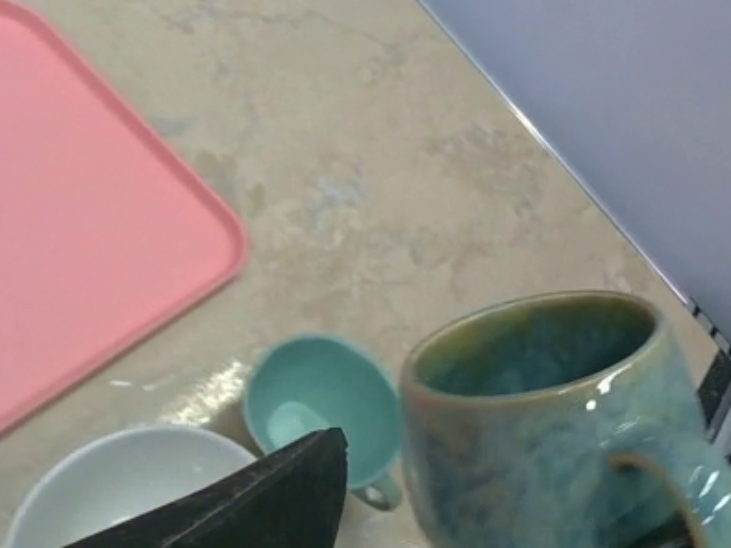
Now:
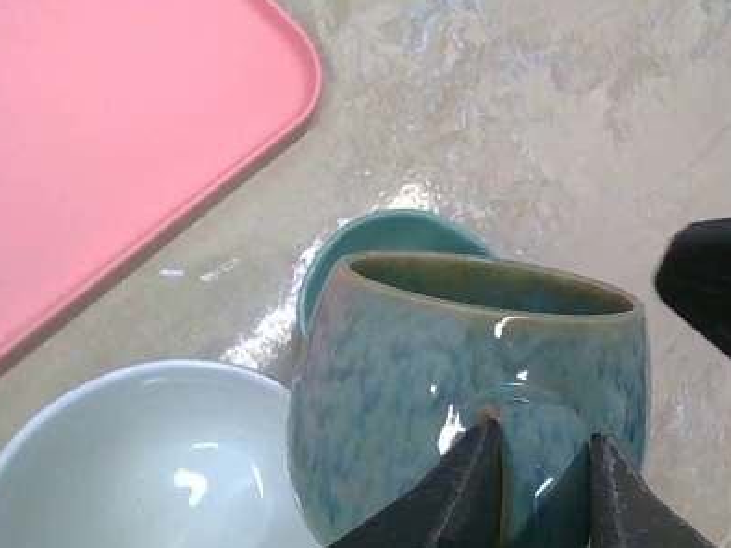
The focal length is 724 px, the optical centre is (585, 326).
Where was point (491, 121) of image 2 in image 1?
[367, 283]
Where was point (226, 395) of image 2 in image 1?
[189, 458]
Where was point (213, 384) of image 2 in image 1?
[184, 447]
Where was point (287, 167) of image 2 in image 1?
[215, 309]
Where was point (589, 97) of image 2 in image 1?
[437, 269]
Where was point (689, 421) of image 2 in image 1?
hidden
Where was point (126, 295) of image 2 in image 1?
[83, 399]
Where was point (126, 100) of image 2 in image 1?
[95, 256]
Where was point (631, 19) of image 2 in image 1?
[466, 218]
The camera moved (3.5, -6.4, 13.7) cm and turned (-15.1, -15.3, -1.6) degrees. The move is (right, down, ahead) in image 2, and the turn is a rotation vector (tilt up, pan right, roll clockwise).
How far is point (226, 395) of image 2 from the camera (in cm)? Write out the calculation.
In image 1: (189, 458)
Lens distortion: small
Corrected for the turn = (189, 458) rotated by (15.1, 15.3, 1.6) degrees = (416, 254)
Parallax in x = 416 - 226 = 190 px
Pixels from centre = 416 - 585 = -169 px
Depth = (focal length * move right - pixels from centre * move ahead) / parallax = (724 * 3.5 - (-169) * 13.7) / 190 = (2534 - (-2315.3)) / 190 = 4849.3 / 190 = 25.5 cm
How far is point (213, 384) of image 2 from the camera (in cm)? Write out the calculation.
In image 1: (184, 447)
Lens distortion: small
Corrected for the turn = (184, 447) rotated by (15.1, 15.3, 1.6) degrees = (411, 244)
Parallax in x = 411 - 213 = 198 px
Pixels from centre = 411 - 585 = -174 px
Depth = (focal length * move right - pixels from centre * move ahead) / parallax = (724 * 3.5 - (-174) * 13.7) / 198 = (2534 - (-2383.8)) / 198 = 4917.8 / 198 = 24.8 cm
